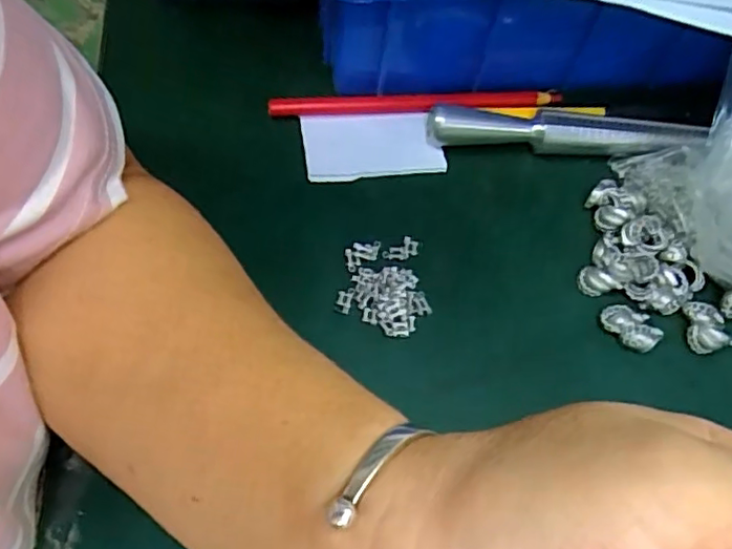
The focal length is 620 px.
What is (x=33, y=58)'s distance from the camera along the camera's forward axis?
0.187m

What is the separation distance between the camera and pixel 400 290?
0.304 meters

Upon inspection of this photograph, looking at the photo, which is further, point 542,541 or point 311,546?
point 311,546

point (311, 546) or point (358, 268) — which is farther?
point (358, 268)

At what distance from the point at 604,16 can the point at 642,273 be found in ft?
0.423

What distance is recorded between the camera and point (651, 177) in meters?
0.333

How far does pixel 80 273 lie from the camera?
196 mm

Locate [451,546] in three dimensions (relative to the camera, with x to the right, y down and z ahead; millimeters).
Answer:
(16, 51, 115)

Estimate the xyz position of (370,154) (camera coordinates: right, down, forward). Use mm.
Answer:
(3, -64, 337)

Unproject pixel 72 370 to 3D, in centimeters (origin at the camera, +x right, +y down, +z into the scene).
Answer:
(-8.9, 2.9, 18.9)

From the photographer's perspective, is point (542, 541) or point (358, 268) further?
point (358, 268)

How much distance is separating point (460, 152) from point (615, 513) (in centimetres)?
26.0

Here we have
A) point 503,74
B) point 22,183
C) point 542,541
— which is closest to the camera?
point 542,541

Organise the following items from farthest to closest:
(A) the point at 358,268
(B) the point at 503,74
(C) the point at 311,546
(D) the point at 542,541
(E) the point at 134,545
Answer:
(B) the point at 503,74 > (A) the point at 358,268 > (E) the point at 134,545 > (C) the point at 311,546 > (D) the point at 542,541

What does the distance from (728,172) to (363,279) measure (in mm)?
175

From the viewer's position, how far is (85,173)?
7.67 inches

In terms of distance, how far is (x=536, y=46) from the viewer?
1.141ft

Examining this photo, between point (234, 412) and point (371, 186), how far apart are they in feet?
0.659

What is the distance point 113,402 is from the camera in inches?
7.14

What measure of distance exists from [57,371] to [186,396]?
53 millimetres

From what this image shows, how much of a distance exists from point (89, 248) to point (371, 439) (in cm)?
11.6

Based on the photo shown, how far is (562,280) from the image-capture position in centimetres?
31.4

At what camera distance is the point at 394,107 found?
349 millimetres
